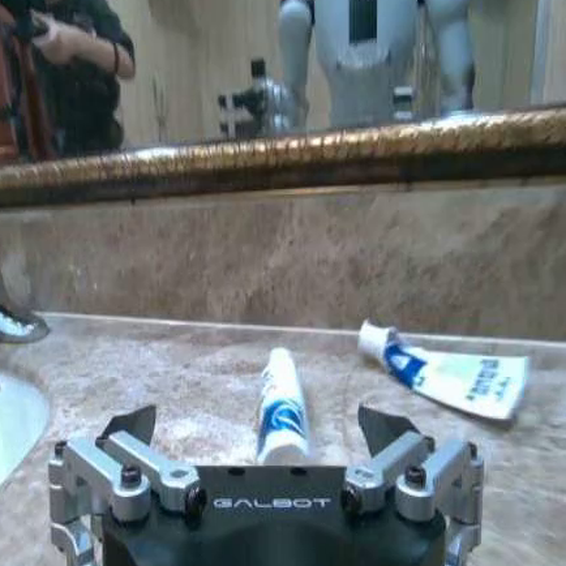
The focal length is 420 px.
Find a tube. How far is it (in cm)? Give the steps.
Pixel: (279, 402)
Edges: (260, 405), (305, 405)
Apparent size = 305 - 260 = 45 px
Actual size ~ 3.6 cm
Distance = focal length * actual size / apparent size = 420 * 3.6 / 45 = 33.6 cm
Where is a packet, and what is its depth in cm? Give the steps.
Pixel: (455, 374)
Edges: (369, 358), (523, 392)
Apparent size = sqrt((523 - 369)**2 + (392 - 358)**2) = 158 px
Actual size ~ 13.6 cm
Distance = focal length * actual size / apparent size = 420 * 13.6 / 158 = 36.2 cm
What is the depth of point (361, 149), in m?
0.452
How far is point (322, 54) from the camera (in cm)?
119.5
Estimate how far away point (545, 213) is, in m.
0.414
